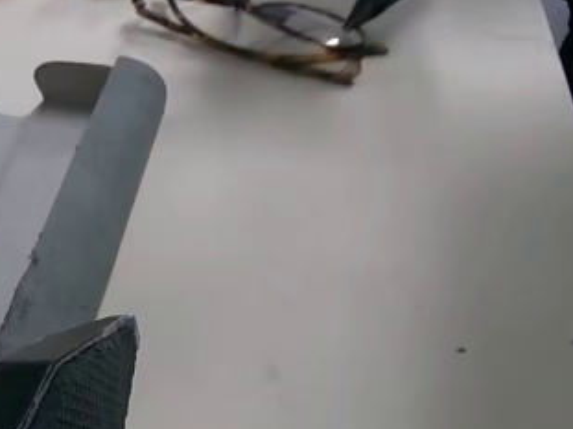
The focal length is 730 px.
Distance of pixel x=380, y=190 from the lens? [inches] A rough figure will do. Roughly 11 inches
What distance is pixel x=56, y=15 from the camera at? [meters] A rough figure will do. Roughly 0.40 meters
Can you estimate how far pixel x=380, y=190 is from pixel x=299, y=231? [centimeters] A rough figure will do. Roughly 4 centimeters
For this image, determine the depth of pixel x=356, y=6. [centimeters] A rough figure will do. Roughly 34 centimeters
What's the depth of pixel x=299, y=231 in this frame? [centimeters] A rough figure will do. Roughly 27 centimeters
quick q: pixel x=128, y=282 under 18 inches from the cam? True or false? True
